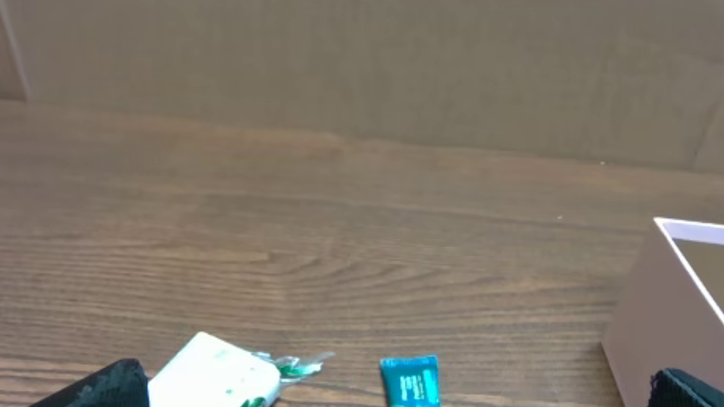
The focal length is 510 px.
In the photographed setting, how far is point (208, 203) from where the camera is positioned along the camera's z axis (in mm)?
466

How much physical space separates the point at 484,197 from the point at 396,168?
10.1 cm

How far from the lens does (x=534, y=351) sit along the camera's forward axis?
33.2 cm

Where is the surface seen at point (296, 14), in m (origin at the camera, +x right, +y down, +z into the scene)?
(-0.069, -0.200, 0.550)

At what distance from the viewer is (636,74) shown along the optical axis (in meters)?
0.551

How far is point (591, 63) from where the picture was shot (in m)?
0.549

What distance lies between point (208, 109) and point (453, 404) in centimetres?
45.9

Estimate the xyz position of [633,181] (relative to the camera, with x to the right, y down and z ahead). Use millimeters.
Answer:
(314, -25, 564)

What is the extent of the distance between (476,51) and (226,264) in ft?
1.152

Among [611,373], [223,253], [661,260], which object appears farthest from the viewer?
[223,253]

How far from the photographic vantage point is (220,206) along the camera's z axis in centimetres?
46.2

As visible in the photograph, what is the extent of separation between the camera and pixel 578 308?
0.370 m

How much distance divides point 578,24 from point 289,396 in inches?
18.53

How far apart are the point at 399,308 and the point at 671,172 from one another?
0.436 m

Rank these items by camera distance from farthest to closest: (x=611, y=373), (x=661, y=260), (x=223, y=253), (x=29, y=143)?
(x=29, y=143)
(x=223, y=253)
(x=611, y=373)
(x=661, y=260)

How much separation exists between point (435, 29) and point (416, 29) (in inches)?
0.80

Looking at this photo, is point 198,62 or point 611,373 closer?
point 611,373

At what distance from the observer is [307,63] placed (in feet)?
1.892

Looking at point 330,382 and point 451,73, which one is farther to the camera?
point 451,73

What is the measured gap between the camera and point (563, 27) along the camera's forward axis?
1.746 ft

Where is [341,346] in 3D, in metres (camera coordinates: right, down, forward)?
(-0.012, 0.091, 0.328)

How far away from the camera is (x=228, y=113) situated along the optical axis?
617 millimetres

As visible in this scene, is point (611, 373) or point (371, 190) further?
point (371, 190)
